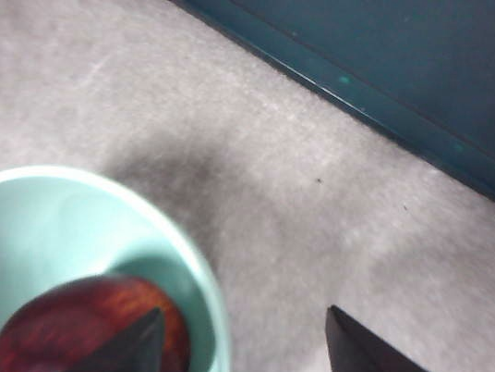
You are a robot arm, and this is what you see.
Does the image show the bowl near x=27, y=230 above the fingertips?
yes
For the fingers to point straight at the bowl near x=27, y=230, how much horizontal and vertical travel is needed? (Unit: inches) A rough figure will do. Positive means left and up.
3, 0
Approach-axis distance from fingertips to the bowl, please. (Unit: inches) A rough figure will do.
2
